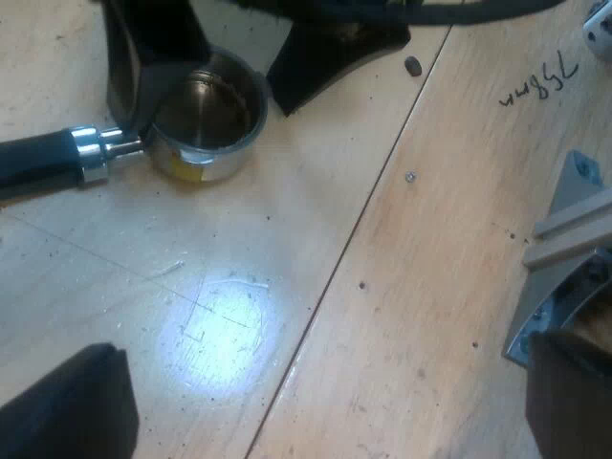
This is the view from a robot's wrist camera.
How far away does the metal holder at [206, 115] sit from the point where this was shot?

roughly 11.9 inches

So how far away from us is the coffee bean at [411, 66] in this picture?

roughly 13.9 inches

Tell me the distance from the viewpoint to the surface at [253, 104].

roughly 11.5 inches

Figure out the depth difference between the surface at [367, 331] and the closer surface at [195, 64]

roughly 4.0 inches

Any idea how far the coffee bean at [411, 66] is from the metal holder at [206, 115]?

roughly 5.2 inches

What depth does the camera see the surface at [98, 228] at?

roughly 11.2 inches

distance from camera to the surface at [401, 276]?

roughly 12.5 inches

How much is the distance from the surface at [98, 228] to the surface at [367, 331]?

roughly 5.7 inches

